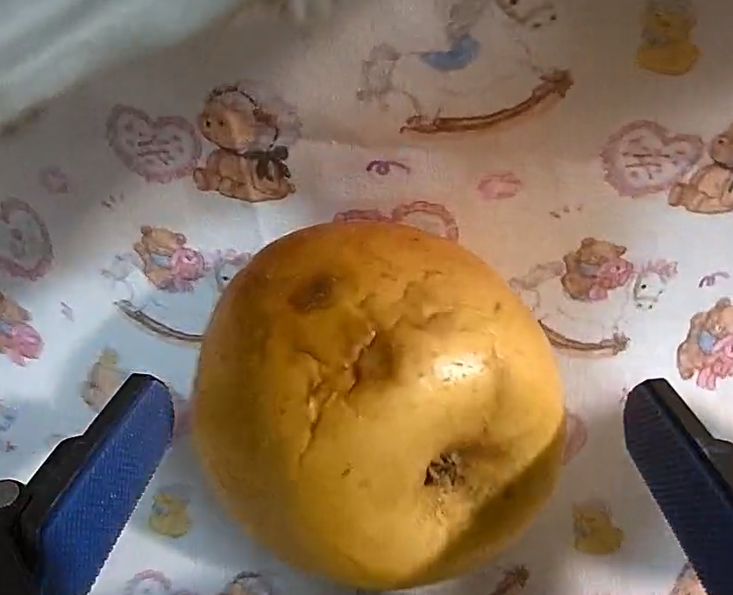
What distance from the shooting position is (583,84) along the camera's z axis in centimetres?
10.5

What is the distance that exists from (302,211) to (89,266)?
0.262 ft

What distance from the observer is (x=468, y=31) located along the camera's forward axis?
99 mm

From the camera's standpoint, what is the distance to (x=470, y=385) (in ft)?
0.32

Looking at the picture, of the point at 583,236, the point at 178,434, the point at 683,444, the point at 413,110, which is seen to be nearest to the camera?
the point at 683,444

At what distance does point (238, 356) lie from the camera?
10.0cm

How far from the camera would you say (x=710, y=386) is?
0.16 m

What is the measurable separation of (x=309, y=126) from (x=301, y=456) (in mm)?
75

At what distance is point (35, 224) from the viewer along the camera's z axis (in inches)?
6.08

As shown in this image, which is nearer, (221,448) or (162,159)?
(221,448)

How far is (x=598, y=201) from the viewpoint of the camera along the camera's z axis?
130mm

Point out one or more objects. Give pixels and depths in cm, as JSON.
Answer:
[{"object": "tabletop", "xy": [485, 180], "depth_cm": 13.0}, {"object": "yellow apple", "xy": [379, 405], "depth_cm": 9.2}]

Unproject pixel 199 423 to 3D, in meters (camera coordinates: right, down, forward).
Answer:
(-0.034, 0.027, 0.106)

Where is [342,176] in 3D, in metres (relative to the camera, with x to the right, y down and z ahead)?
(-0.006, -0.030, 0.133)

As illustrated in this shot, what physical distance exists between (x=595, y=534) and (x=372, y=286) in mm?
108

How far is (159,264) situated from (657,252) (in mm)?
152

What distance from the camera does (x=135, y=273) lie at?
165 mm

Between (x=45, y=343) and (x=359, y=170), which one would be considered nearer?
(x=359, y=170)
